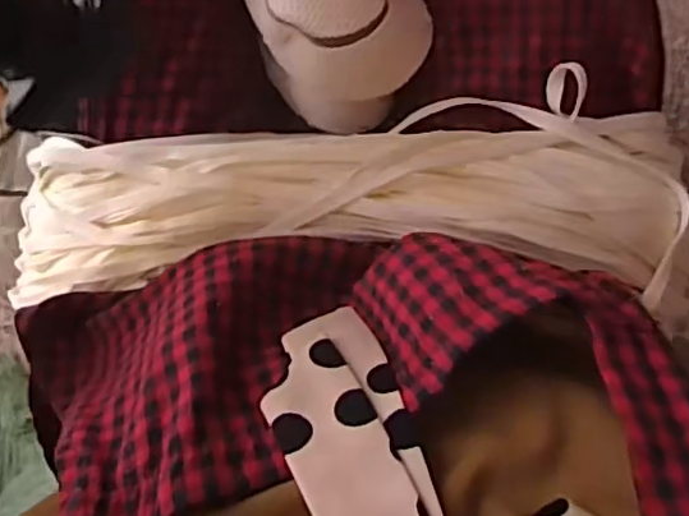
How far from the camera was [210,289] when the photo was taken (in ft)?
0.985

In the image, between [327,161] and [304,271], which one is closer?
[304,271]

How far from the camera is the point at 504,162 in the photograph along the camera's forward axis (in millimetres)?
369

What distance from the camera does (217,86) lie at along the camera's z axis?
41.5 centimetres

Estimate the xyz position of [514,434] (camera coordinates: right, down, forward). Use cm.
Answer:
(5.7, 5.9, 25.5)

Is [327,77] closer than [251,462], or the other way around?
[251,462]

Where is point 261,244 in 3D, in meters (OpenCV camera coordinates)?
(-0.035, -0.006, 0.321)

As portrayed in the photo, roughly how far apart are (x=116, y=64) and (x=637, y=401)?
30.1cm

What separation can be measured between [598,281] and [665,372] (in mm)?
49

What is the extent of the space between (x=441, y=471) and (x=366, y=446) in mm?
26

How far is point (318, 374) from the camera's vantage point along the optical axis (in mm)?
274

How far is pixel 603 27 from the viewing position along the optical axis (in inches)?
14.90

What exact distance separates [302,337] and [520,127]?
6.87 inches

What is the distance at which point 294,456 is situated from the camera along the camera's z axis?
0.252 metres

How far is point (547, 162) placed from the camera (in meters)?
0.374

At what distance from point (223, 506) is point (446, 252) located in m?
0.120

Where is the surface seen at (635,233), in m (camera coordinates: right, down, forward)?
(0.147, -0.013, 0.383)

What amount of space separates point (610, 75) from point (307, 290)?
0.636 feet

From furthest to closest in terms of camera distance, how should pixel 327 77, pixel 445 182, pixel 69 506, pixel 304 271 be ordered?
pixel 327 77 → pixel 445 182 → pixel 304 271 → pixel 69 506

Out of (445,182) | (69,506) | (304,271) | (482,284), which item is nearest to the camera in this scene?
(69,506)

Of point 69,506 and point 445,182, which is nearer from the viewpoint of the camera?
point 69,506

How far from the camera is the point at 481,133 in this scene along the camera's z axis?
0.391 meters

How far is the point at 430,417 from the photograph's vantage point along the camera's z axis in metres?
0.254
